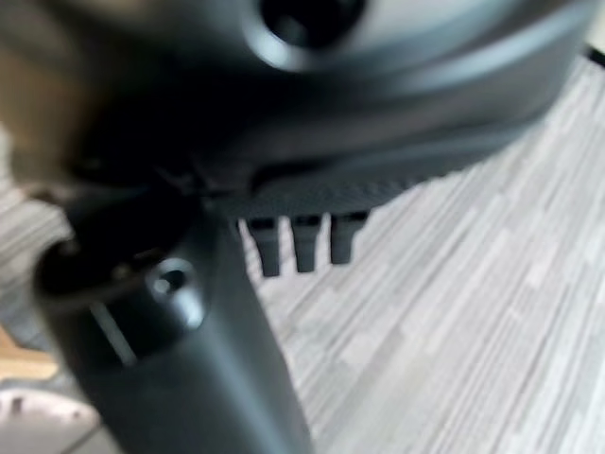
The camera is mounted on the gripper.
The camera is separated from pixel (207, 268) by 0.061 m.
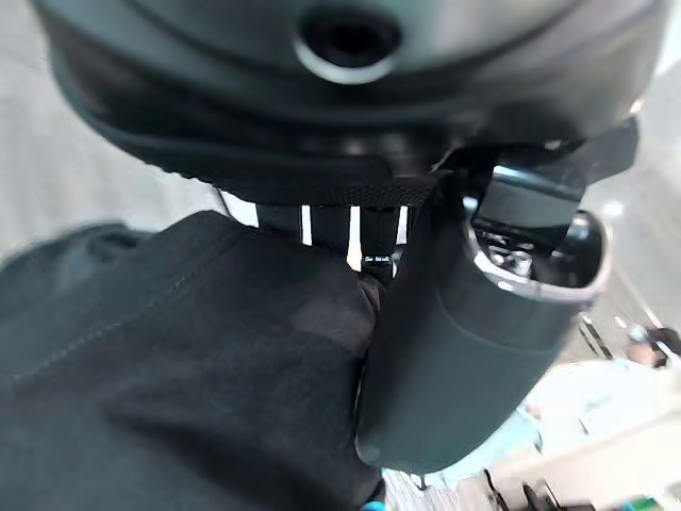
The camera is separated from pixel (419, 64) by 0.042 m.
